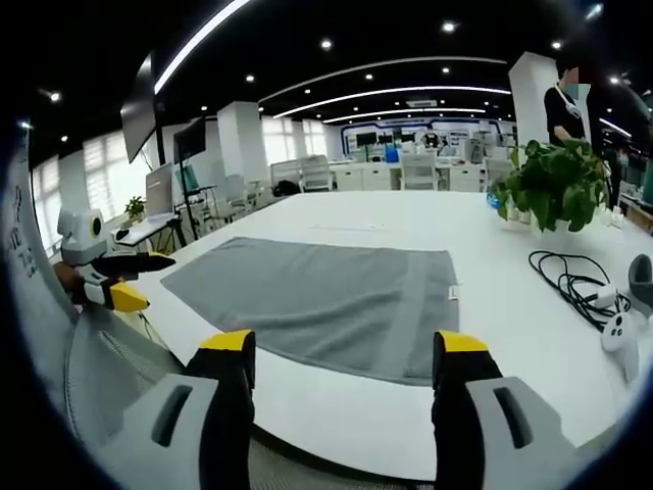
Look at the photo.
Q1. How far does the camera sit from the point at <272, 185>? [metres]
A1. 3.100

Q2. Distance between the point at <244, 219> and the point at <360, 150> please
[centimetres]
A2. 549.6

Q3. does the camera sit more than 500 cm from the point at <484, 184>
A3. no

